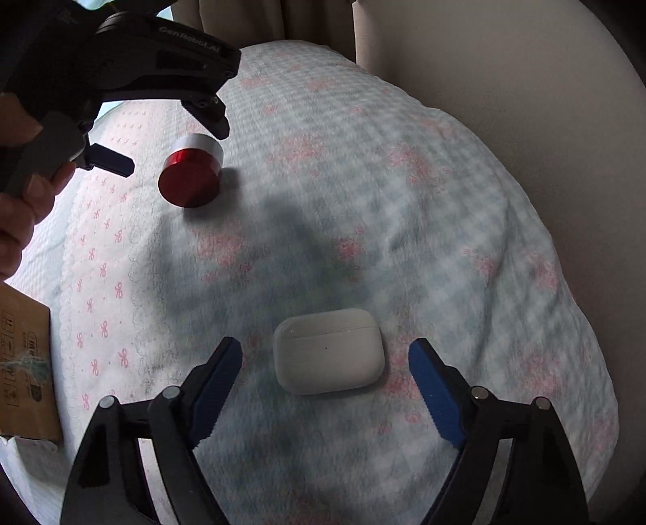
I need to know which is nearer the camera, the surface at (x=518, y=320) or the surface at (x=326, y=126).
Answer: the surface at (x=518, y=320)
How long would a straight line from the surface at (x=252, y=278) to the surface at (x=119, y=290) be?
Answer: ~141 mm
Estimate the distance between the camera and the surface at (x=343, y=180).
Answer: ~198 mm
